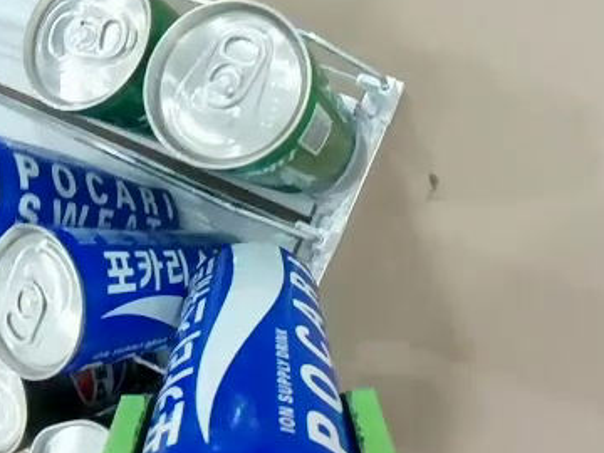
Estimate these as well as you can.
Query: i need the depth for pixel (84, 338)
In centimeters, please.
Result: About 18.2 cm.
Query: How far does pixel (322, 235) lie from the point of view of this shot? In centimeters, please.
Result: About 30.6 cm.
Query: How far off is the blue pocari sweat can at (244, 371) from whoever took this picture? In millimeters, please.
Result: About 126 mm.
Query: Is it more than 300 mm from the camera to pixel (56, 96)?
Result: No.
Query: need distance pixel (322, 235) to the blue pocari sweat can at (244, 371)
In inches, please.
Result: About 7.2 in.
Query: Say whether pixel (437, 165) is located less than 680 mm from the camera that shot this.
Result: Yes.
